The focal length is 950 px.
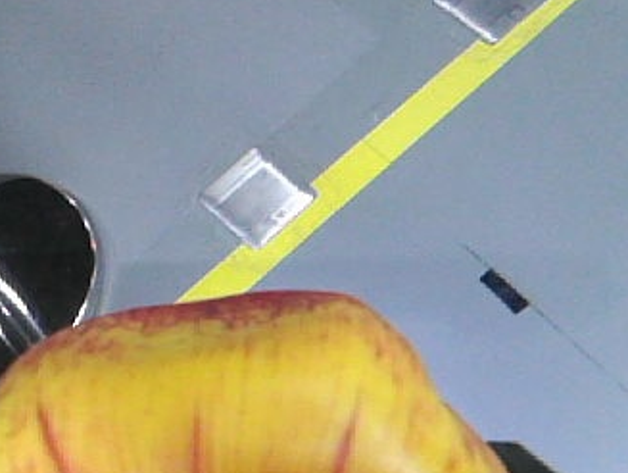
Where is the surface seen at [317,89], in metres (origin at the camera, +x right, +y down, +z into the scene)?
(0.006, -0.208, 1.351)

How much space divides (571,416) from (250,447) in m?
1.086

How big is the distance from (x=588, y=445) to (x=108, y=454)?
1086mm

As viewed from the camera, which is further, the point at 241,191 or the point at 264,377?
the point at 241,191

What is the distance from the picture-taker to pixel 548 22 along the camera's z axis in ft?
4.510

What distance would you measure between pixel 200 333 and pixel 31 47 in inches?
55.92

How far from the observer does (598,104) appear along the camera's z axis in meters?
1.307

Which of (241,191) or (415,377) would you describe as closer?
(415,377)

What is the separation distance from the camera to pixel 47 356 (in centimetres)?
10.2

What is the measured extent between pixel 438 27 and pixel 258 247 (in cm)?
42.4

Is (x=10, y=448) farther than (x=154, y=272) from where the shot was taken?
No

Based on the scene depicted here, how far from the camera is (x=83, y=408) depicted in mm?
93

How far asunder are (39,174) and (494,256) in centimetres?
63.4

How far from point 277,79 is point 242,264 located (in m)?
0.295

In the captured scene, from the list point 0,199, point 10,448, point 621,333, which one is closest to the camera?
point 10,448

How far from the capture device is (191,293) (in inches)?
47.93

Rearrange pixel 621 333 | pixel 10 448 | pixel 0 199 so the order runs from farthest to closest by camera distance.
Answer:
1. pixel 0 199
2. pixel 621 333
3. pixel 10 448

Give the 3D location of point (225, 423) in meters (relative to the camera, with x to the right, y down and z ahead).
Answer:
(-0.008, 0.018, 0.091)

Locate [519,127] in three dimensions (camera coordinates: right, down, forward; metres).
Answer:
(0.274, -0.145, 1.299)

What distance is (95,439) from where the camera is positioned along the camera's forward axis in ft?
0.298

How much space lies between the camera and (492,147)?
128.8 centimetres

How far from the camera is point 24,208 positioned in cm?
125.0

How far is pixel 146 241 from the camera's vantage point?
1259 millimetres
